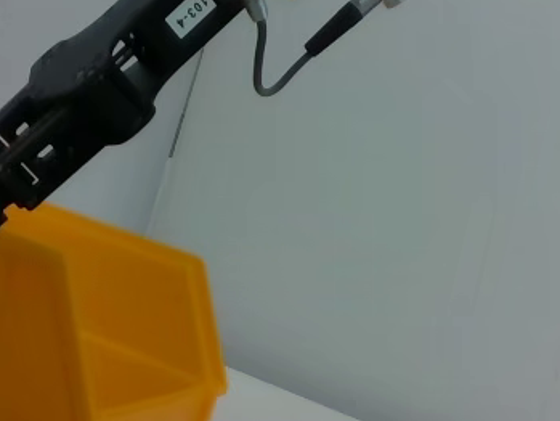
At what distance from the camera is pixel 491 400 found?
81.8 centimetres

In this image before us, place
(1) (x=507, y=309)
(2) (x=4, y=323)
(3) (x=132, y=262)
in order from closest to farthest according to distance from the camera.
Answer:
1. (2) (x=4, y=323)
2. (3) (x=132, y=262)
3. (1) (x=507, y=309)

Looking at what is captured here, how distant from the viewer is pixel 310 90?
87.8 centimetres

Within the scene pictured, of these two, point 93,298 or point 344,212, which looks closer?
point 93,298

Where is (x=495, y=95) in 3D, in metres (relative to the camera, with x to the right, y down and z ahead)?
(0.177, -0.096, 0.828)

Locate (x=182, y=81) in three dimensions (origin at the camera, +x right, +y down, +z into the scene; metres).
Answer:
(-0.090, -0.120, 0.896)

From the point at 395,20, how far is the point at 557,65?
139 millimetres

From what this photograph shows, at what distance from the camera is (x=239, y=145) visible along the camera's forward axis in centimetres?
89.7

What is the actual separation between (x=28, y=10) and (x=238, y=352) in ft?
1.257

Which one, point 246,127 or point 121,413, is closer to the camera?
point 121,413

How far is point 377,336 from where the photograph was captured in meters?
0.848

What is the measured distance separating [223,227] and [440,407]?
245 mm

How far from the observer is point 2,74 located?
63.2 centimetres

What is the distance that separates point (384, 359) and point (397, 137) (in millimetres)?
190

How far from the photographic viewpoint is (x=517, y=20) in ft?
2.705

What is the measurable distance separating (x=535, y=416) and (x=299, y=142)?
0.987 ft

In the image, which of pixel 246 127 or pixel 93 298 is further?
pixel 246 127

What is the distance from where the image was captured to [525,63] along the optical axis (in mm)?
822

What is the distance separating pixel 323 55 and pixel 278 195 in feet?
0.431

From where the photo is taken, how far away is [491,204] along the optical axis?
825 millimetres

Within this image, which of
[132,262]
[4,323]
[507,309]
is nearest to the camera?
[4,323]

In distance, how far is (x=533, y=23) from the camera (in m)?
0.820

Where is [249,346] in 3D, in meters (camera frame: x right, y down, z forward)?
(-0.028, 0.122, 0.883)
